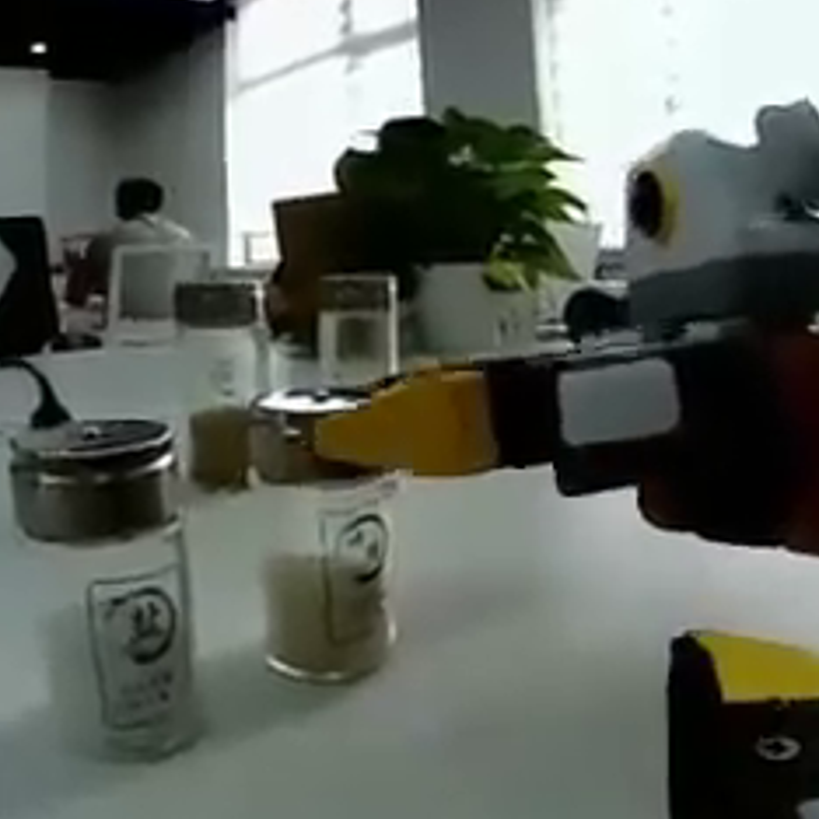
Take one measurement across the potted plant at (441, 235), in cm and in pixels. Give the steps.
Real size ≈ 35.5 cm
Edge pixels: (358, 256), (579, 201)
Size in pixels = √((579 - 358)² + (256 - 201)²) = 228 px
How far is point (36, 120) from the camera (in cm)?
504.4
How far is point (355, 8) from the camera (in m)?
3.61
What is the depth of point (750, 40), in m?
2.06
